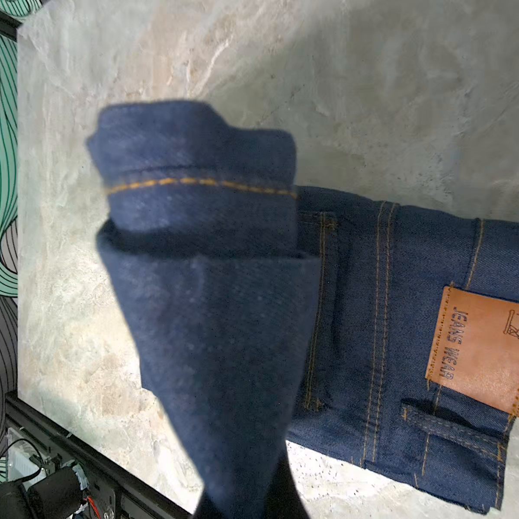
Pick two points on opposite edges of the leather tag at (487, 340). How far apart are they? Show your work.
Real size ≈ 5.8 cm
Edges: (467, 396), (503, 300)
Size in the image = √((503 - 467)² + (396 - 300)²) = 103 px
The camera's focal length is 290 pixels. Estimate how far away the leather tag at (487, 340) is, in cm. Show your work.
Depth = focal length × real size / size in the image = 290 × 5.8 / 103 = 16.3 cm
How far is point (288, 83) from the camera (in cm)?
27.1
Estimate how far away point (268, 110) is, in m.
0.281
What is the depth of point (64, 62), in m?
0.480
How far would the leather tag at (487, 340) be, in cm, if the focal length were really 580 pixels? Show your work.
Depth = focal length × real size / size in the image = 580 × 5.8 / 103 = 32.7 cm
